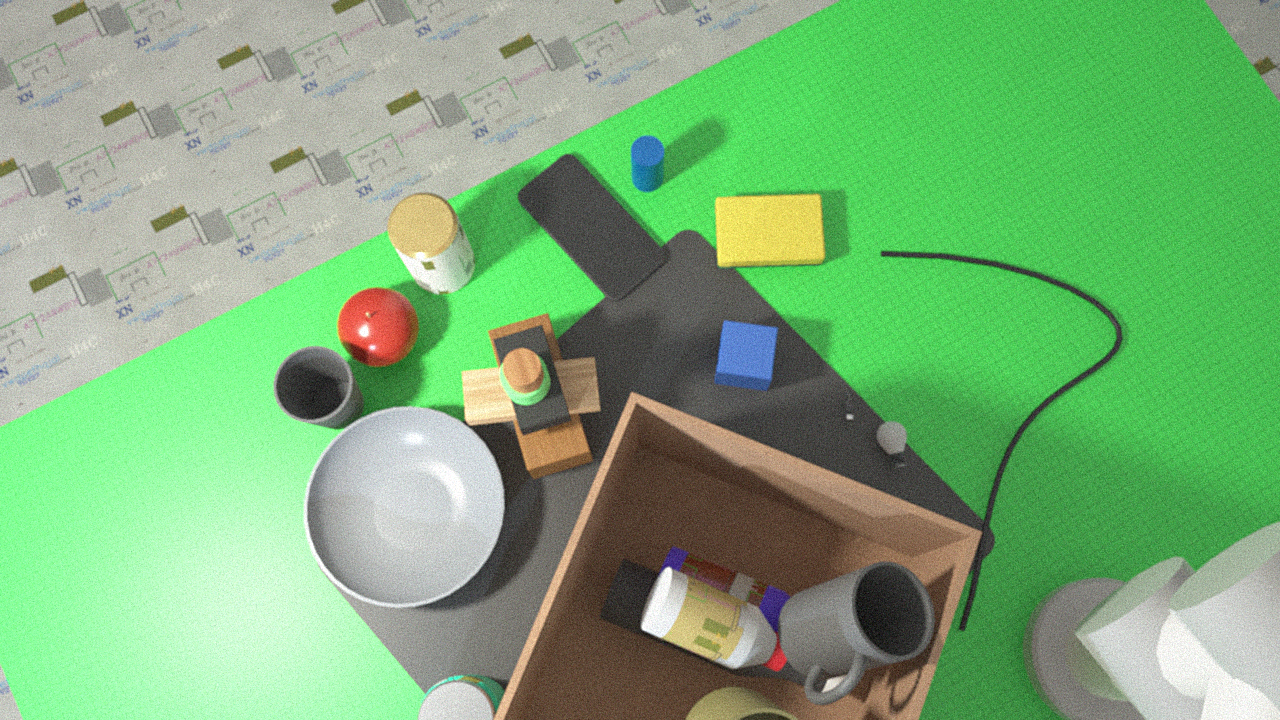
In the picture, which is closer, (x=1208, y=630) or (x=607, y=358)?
(x=1208, y=630)

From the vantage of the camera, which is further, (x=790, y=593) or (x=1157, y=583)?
(x=790, y=593)

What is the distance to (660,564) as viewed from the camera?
45.40 inches

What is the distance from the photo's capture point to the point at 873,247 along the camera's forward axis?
123.3cm

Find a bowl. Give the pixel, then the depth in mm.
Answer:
[403,507], 1167 mm

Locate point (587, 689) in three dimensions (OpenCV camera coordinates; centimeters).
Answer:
(-5.0, 31.1, 112.6)

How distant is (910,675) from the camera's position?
962 millimetres

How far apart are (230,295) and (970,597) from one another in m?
1.369

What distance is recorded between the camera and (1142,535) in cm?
116.1

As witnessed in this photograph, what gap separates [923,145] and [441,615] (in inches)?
27.20

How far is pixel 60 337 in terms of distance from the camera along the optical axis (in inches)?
78.41

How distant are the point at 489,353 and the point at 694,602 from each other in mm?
373

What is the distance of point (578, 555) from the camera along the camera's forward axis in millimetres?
997

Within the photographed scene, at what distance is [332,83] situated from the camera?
2098 millimetres

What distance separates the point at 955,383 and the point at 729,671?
1.208 ft

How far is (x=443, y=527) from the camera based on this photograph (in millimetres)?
1162

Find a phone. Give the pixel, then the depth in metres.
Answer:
(591, 227), 1.230 metres

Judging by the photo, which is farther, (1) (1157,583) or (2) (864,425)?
(2) (864,425)

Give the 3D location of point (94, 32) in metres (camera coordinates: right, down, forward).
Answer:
(-0.973, -0.584, 2.125)
